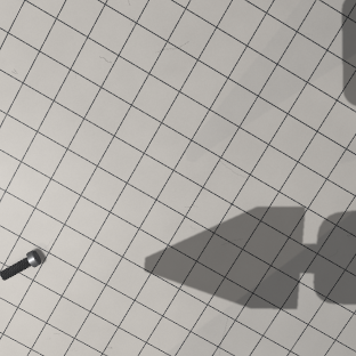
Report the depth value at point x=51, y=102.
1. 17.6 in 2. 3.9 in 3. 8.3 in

3. 8.3 in

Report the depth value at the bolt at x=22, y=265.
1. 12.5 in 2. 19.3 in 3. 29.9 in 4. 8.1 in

4. 8.1 in

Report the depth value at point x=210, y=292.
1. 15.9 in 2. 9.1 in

2. 9.1 in

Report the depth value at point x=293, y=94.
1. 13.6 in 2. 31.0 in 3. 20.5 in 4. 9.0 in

4. 9.0 in

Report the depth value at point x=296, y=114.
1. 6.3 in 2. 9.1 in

2. 9.1 in

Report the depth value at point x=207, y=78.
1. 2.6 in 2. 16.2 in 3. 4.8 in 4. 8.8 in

4. 8.8 in

